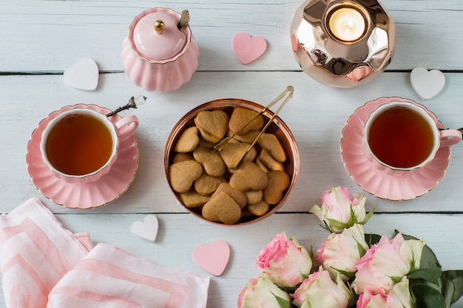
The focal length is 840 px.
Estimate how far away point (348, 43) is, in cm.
99.7
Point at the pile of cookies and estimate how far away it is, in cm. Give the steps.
Pixel: (228, 167)
Edge pixels: (177, 139), (282, 195)
Apparent size = √((282 - 177)² + (195 - 139)²) = 119 px
Real size ≈ 14.3 cm
Distance = focal length · real size / apparent size = 840 · 14.3 / 119 = 100.9 cm
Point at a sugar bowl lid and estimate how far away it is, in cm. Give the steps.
Pixel: (158, 35)
Edge pixels: (129, 35), (190, 35)
Apparent size = 190 - 129 = 61 px
Real size ≈ 7.2 cm
Distance = focal length · real size / apparent size = 840 · 7.2 / 61 = 99.1 cm
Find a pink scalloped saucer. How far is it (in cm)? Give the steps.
Pixel: (382, 178)
Edge pixels: (342, 133), (431, 189)
Apparent size = √((431 - 342)² + (189 - 133)²) = 105 px
Real size ≈ 12.9 cm
Distance = focal length · real size / apparent size = 840 · 12.9 / 105 = 103.2 cm
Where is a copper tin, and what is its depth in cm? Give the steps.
Pixel: (272, 129)
Edge pixels: (173, 129), (297, 168)
Apparent size = √((297 - 173)² + (168 - 129)²) = 130 px
Real size ≈ 15.8 cm
Distance = focal length · real size / apparent size = 840 · 15.8 / 130 = 102.1 cm
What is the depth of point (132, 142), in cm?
102.6
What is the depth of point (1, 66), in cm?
105.1
